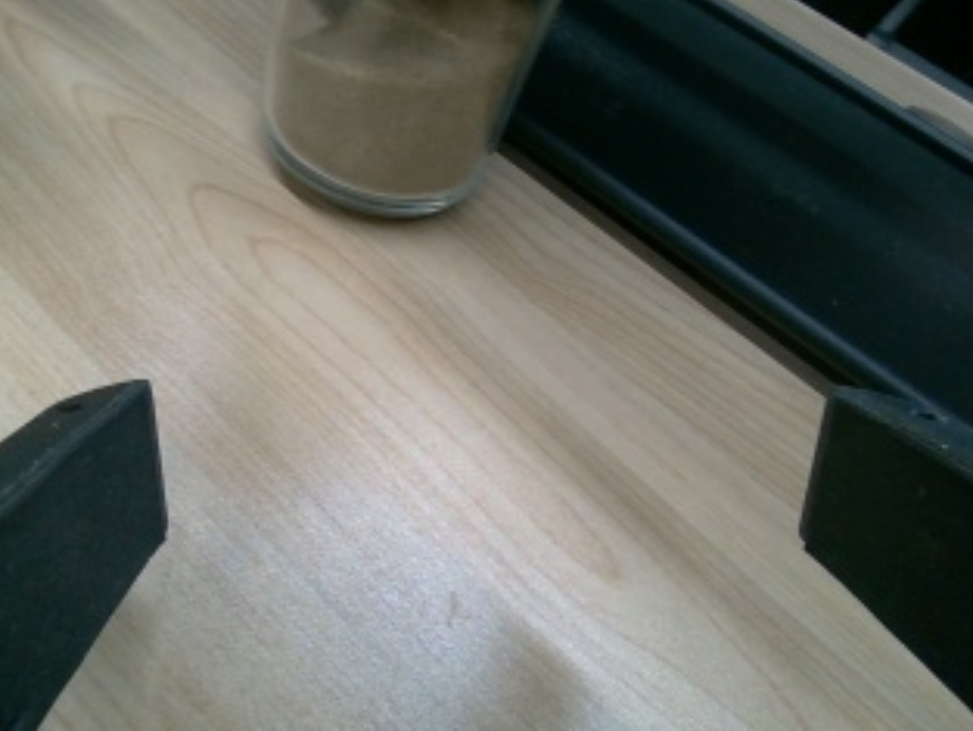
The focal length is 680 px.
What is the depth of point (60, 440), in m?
0.07
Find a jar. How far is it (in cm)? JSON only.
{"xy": [402, 57], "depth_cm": 13.6}
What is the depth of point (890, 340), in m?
0.19
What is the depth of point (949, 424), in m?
0.08
